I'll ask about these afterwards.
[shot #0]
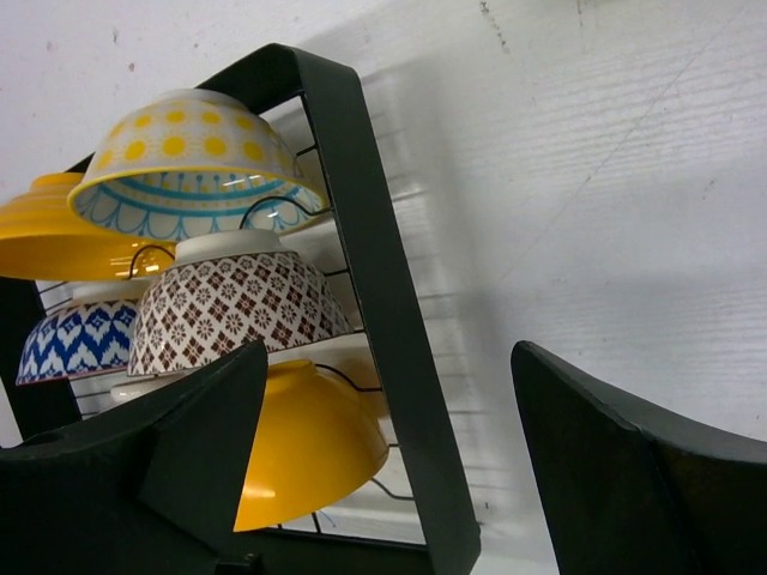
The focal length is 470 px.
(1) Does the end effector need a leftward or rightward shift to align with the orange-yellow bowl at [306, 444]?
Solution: Hmm, left.
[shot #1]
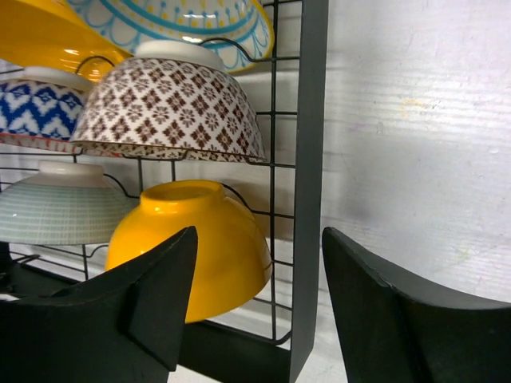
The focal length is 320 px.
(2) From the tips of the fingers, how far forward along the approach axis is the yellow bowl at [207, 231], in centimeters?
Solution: The yellow bowl at [207, 231]: 1.5cm.
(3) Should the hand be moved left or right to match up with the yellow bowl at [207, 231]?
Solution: Easy: left.
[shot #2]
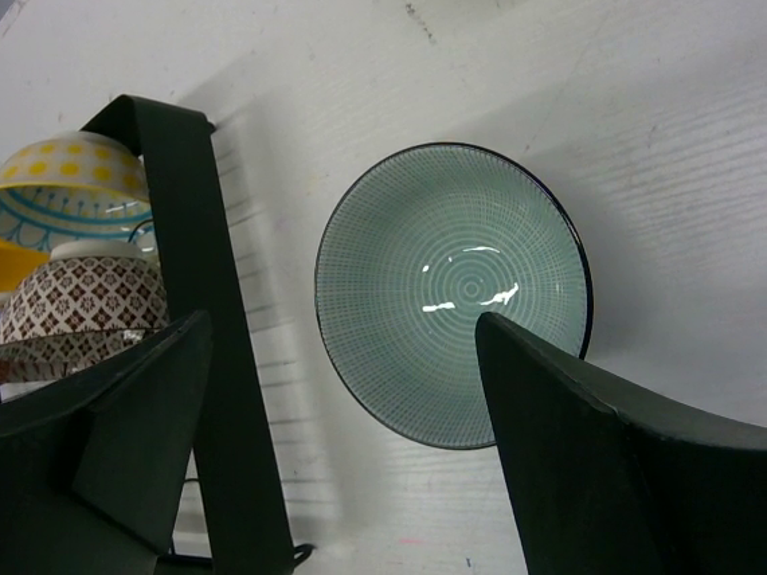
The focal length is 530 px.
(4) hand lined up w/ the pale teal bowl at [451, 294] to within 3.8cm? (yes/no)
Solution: No.
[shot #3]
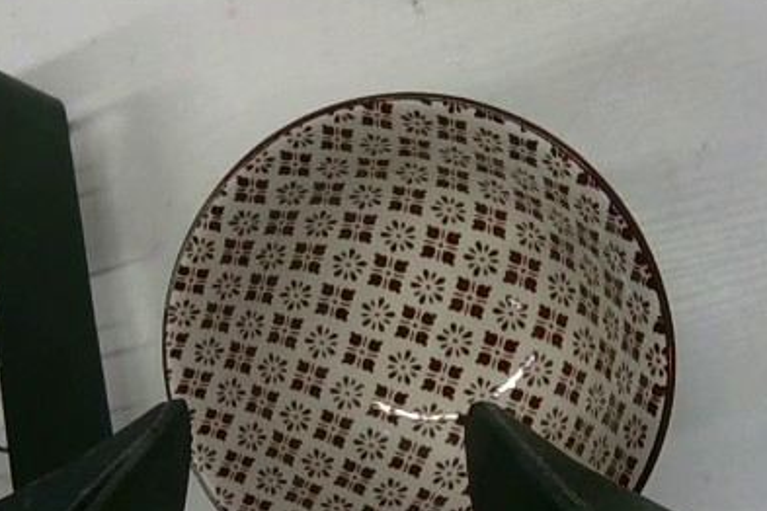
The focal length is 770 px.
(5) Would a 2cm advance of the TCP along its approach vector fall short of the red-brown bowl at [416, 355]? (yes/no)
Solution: Yes.
